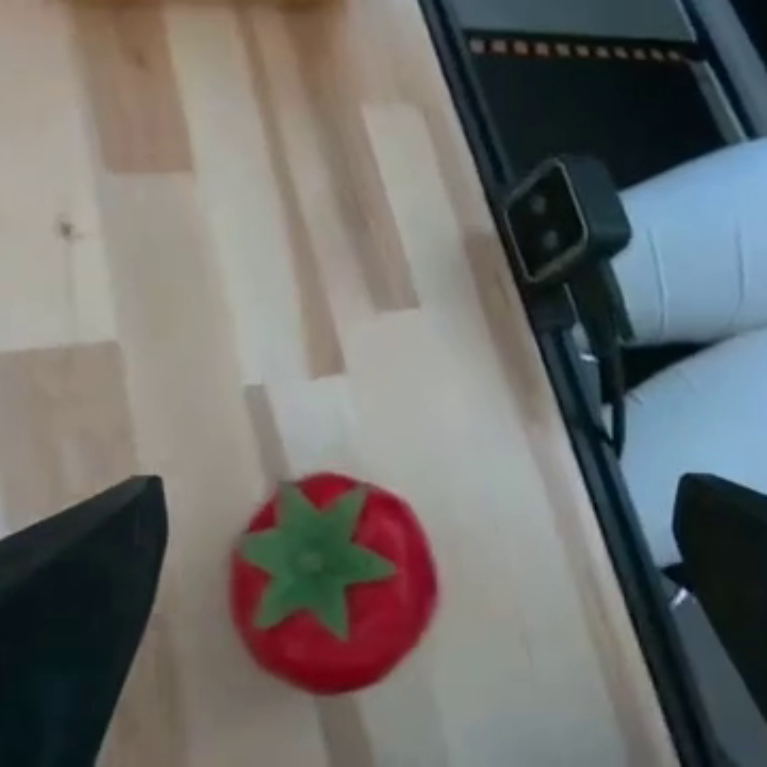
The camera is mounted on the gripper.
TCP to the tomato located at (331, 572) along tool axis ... 0.073 m
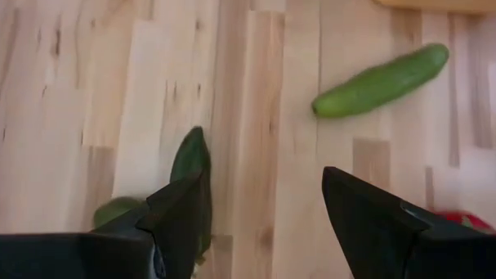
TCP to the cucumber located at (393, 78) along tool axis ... 0.188 m
